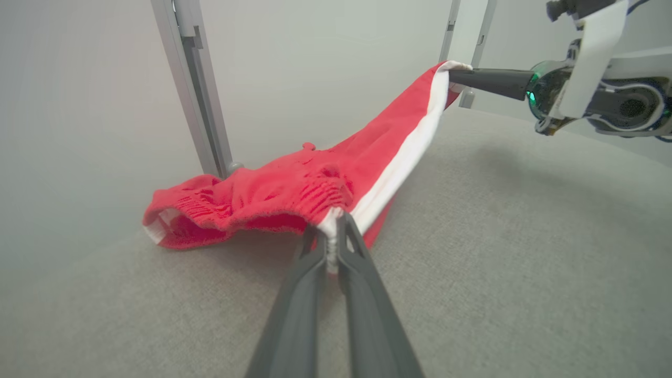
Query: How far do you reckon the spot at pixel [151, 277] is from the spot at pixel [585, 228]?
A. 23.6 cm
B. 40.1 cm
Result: B
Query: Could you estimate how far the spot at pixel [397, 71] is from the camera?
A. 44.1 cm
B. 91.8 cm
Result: B
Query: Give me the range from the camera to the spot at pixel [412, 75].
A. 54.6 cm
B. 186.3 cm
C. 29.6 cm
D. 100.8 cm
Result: D
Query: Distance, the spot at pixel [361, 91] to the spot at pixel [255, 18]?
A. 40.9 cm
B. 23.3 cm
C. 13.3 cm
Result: A
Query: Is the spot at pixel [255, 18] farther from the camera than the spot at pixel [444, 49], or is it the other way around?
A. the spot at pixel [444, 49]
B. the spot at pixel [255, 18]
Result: A
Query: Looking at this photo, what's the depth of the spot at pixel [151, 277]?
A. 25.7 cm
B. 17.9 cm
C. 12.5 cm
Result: B
